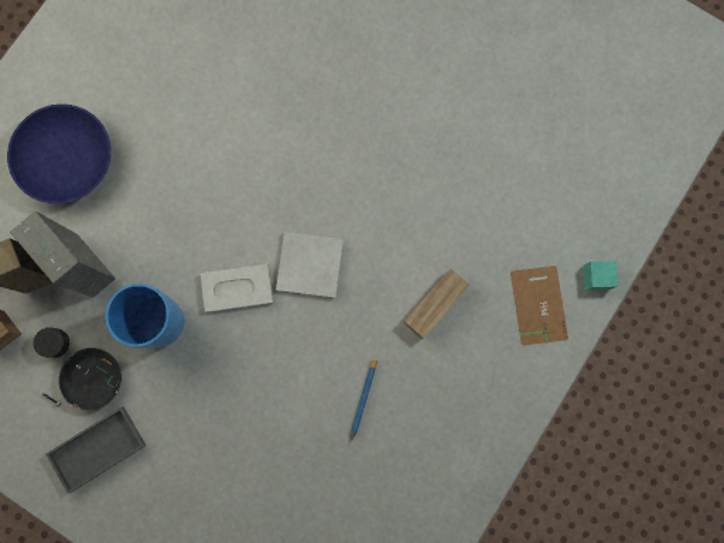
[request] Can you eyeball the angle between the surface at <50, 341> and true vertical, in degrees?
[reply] 90
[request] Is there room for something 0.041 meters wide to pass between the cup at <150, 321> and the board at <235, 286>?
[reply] No
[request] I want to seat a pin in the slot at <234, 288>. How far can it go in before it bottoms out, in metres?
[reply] 0.005
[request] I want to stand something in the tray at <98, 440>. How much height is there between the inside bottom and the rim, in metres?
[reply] 0.009
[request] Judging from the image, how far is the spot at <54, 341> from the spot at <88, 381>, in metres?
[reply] 0.057
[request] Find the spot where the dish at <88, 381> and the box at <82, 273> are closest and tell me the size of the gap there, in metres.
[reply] 0.058
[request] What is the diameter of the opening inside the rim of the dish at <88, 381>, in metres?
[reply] 0.065
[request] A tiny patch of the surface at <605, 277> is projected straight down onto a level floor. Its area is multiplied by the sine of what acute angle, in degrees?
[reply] 90
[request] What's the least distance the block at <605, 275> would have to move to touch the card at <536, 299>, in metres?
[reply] 0.028
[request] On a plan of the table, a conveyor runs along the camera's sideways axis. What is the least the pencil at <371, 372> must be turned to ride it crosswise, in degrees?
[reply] 12
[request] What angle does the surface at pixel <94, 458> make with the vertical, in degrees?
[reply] 90
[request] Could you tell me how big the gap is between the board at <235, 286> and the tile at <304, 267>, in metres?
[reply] 0.005
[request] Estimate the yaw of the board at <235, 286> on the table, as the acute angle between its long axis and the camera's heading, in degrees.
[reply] 77
